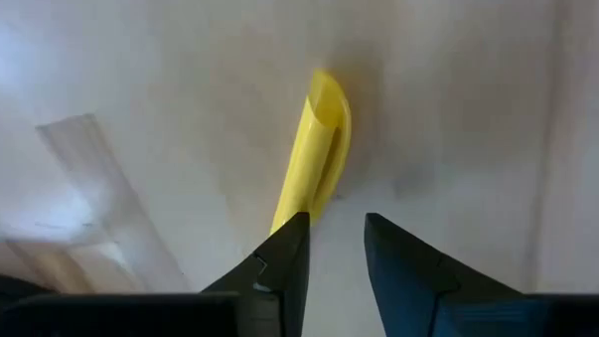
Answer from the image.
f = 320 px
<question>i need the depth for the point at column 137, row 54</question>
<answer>~9.7 cm.</answer>
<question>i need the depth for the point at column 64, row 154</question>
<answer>~11.7 cm.</answer>
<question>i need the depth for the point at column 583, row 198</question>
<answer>~10.6 cm.</answer>
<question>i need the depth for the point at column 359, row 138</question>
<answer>~10.3 cm.</answer>
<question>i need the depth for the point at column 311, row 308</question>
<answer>~14.5 cm.</answer>
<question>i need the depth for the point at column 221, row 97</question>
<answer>~10.1 cm.</answer>
